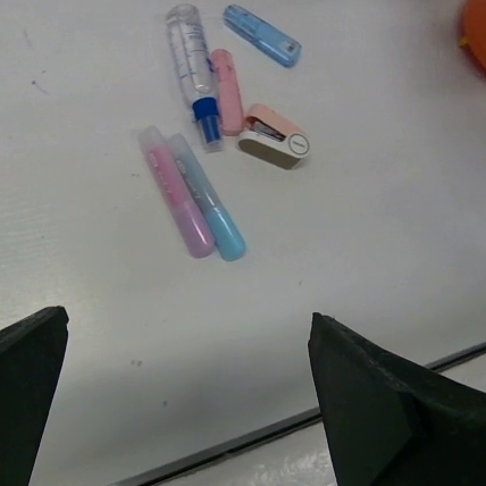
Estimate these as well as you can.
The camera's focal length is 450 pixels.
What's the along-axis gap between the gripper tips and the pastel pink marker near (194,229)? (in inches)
7.2 inches.
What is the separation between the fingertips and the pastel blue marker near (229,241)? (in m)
0.236 metres.
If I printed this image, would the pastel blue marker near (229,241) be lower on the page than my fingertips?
No.
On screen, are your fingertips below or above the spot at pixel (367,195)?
Below.
